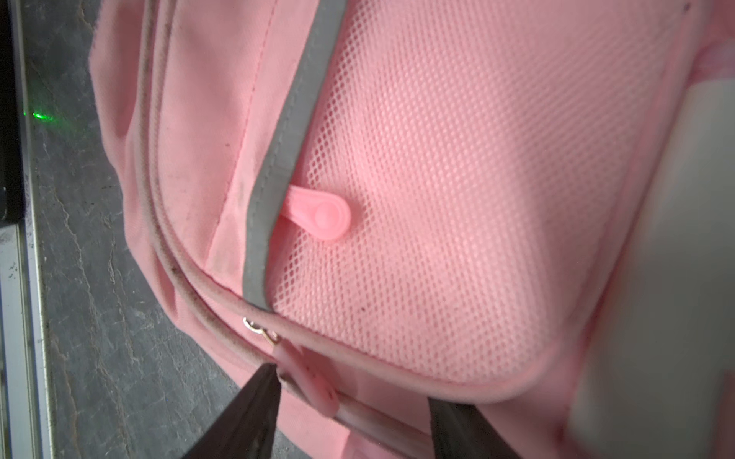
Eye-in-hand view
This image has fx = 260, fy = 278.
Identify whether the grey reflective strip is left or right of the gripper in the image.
left
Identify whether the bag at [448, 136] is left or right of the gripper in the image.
right
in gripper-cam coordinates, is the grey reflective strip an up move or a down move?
up
